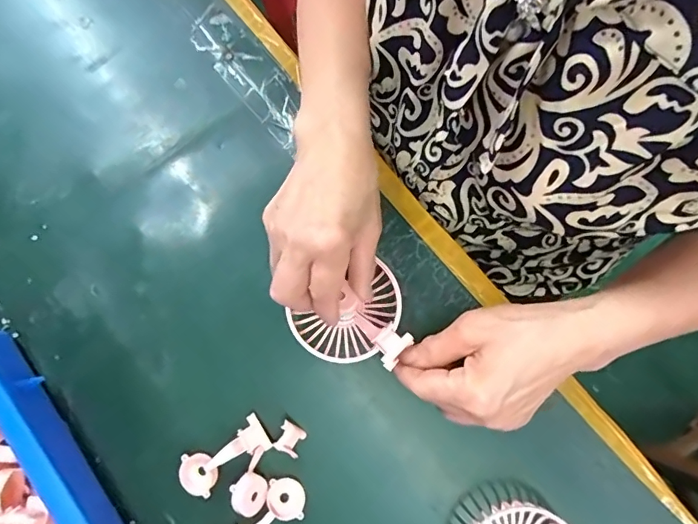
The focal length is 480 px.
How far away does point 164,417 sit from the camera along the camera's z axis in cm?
37.9

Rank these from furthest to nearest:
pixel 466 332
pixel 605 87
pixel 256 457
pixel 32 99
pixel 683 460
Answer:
1. pixel 683 460
2. pixel 32 99
3. pixel 256 457
4. pixel 466 332
5. pixel 605 87

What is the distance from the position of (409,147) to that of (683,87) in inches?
8.35

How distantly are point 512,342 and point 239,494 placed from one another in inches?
8.86

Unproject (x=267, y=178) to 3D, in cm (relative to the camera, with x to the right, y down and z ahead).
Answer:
(-7.3, -7.5, 42.3)

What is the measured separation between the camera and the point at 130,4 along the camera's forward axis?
1.438 feet

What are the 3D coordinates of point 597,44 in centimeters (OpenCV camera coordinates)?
(11.3, -9.9, 22.0)

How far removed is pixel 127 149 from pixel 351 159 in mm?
222

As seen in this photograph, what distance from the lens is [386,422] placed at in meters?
0.387

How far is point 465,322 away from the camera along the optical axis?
1.104ft

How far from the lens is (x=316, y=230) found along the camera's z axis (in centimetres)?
31.0

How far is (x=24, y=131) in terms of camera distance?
42.1 cm

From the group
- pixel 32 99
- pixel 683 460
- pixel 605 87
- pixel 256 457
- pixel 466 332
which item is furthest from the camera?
pixel 683 460

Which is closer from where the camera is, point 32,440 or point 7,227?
point 32,440

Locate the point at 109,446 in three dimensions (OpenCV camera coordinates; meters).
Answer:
(-0.192, 0.147, 0.376)

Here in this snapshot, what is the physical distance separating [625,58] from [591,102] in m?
0.028

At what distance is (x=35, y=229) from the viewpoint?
0.405 m

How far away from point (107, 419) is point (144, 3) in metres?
0.374

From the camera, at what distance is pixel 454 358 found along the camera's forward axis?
0.342 meters

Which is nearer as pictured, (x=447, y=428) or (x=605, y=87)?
(x=605, y=87)

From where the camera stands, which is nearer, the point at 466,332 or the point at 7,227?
the point at 466,332

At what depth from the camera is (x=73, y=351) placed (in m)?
0.390

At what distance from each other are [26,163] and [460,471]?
0.456 metres
